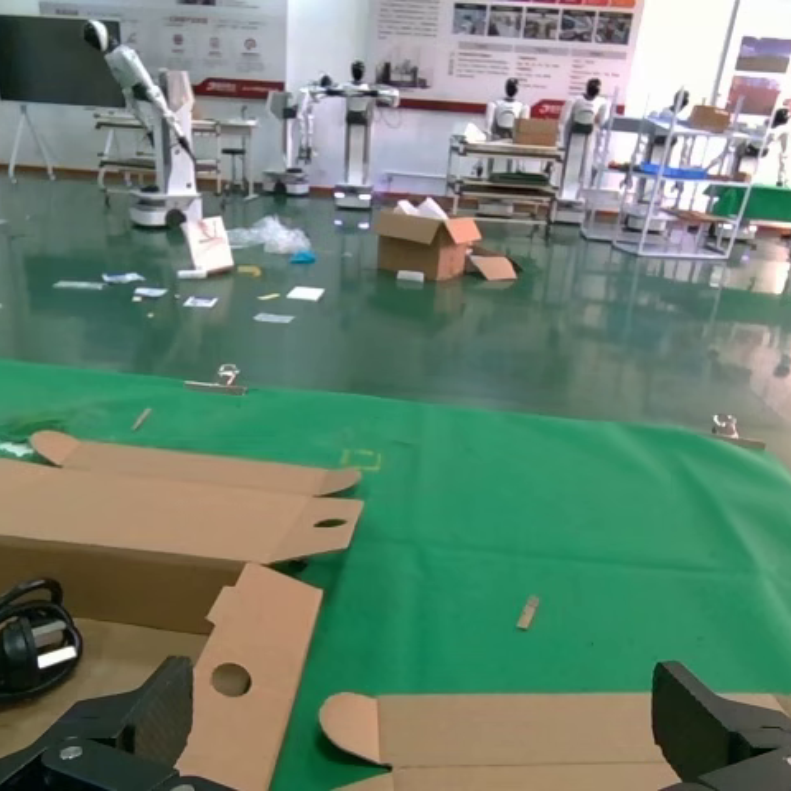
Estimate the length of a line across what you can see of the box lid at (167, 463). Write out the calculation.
Real span ≈ 29.9 cm
Edge pixels: (31, 446), (351, 487)
Span in the image = sqrt((351 - 31)^2 + (487 - 446)^2) = 323 px
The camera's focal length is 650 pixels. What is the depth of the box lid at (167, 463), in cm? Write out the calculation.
Depth = focal length * real span / span in the image = 650 * 29.9 / 323 = 60.2 cm
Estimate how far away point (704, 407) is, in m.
2.58
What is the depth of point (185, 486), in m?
0.55
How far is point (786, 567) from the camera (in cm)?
50.9
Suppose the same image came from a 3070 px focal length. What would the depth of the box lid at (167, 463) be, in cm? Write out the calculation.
Depth = focal length * real span / span in the image = 3070 * 29.9 / 323 = 284.2 cm
